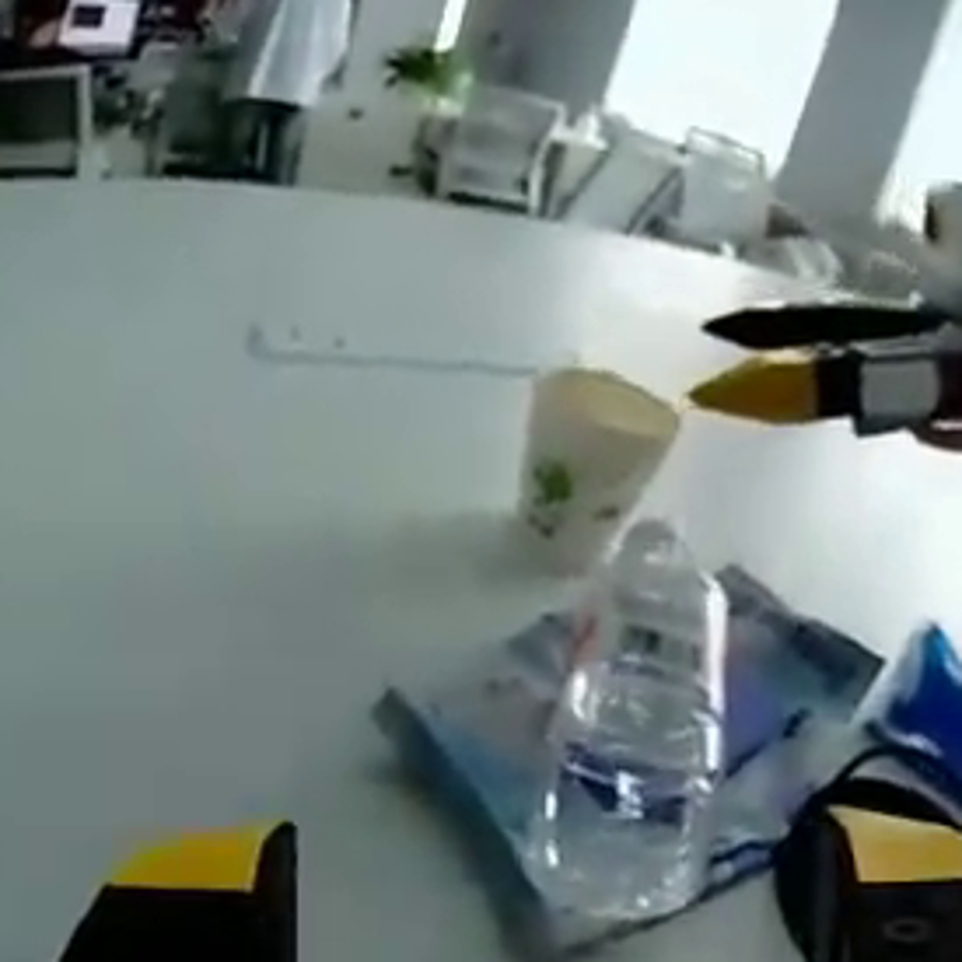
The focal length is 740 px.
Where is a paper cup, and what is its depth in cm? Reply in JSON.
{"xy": [596, 439], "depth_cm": 33.0}
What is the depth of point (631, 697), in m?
0.22
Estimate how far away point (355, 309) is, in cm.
59.4
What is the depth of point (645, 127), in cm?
381.9
